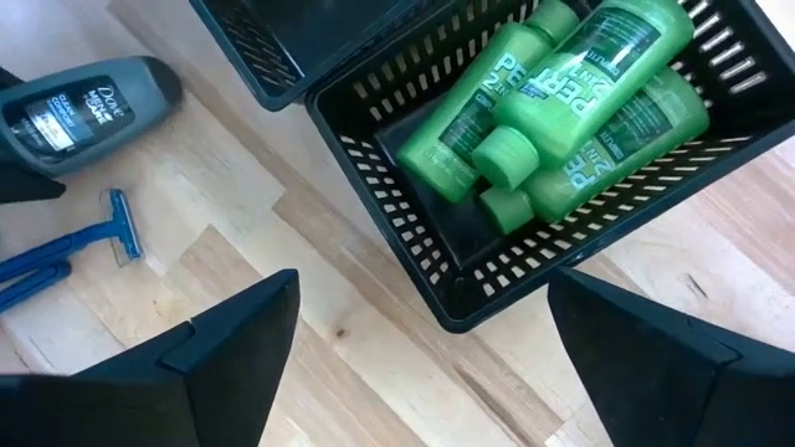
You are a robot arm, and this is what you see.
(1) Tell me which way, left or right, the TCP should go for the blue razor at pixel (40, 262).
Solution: Left.
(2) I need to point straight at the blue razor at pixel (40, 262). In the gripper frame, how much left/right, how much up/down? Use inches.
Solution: Left 8.4 in / down 1.8 in.
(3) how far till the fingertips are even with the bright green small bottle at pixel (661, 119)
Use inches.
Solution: 2.9 in.
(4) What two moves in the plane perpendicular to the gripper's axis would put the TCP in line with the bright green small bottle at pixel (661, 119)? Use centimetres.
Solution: Right 9.8 cm / up 3.8 cm.
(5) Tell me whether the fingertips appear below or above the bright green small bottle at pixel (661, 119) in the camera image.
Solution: Below.
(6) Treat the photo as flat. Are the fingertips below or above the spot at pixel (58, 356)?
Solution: Above.
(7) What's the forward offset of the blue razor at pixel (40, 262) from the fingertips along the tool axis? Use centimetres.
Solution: 10.9 cm.
